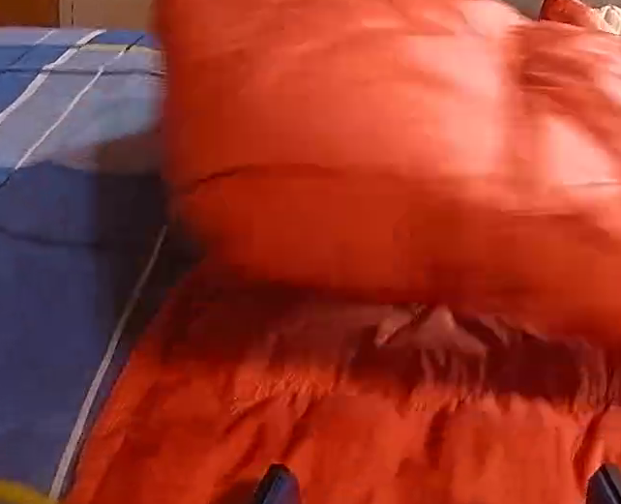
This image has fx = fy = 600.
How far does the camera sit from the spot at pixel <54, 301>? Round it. Roughly 21 cm.
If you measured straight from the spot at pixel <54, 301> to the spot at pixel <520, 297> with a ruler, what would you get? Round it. Roughly 16 cm.
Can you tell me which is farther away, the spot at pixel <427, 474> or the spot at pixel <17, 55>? The spot at pixel <17, 55>.
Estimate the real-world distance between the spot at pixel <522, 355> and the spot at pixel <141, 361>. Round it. Roughly 11 cm.
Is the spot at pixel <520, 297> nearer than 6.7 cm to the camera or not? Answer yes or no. No.
